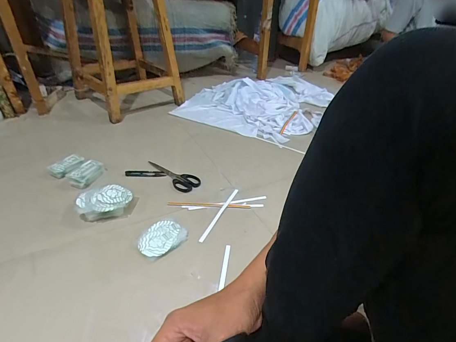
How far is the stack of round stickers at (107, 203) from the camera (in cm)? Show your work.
Opposite edges: (75, 208), (133, 196)
Real span parallel to the image plane ≈ 14.7 cm
Span in pixels = √((133 - 75)² + (208 - 196)²) = 59 px
Focal length ≈ 290 px
Distance from the camera = focal length · real span / span in pixels = 290 · 14.7 / 59 = 72.3 cm
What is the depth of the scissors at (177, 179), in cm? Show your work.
Opposite edges: (149, 163), (200, 180)
Real span parallel to the image plane ≈ 16.3 cm
Span in pixels = √((200 - 149)² + (180 - 163)²) = 54 px
Distance from the camera = focal length · real span / span in pixels = 290 · 16.3 / 54 = 87.5 cm
